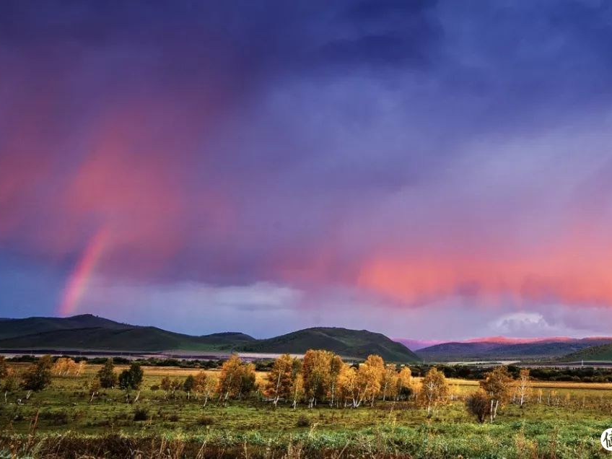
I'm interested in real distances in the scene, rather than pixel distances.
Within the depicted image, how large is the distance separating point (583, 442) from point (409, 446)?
11171 millimetres

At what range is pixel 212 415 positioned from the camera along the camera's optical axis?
231 feet

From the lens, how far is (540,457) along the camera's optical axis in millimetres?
17211

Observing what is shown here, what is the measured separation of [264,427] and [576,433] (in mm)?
34989

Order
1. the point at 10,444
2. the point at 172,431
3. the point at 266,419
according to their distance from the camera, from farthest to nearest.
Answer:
the point at 266,419 > the point at 172,431 > the point at 10,444

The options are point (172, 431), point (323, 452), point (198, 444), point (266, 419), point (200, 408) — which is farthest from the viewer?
point (200, 408)

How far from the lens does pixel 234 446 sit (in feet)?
75.5

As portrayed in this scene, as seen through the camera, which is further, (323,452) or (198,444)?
(198,444)

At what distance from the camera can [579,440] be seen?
84.4 feet

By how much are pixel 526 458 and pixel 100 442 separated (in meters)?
17.1

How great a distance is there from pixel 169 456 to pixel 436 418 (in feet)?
224

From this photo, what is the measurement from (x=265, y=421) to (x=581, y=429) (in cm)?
4089

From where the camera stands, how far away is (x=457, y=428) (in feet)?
142

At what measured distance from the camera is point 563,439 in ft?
90.2

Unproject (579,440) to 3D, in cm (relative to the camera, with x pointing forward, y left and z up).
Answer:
(2574, -1681, -1308)

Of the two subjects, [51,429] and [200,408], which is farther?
[200,408]

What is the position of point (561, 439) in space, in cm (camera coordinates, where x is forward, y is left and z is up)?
(2723, -1652, -1375)

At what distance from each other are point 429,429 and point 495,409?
39884mm

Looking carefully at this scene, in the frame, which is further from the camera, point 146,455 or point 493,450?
point 493,450

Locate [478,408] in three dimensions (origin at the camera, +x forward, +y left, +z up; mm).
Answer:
(62470, -25390, -26609)

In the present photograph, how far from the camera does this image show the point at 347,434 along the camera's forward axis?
27.9m

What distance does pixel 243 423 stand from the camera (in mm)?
61785

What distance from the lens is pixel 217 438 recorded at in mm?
26875
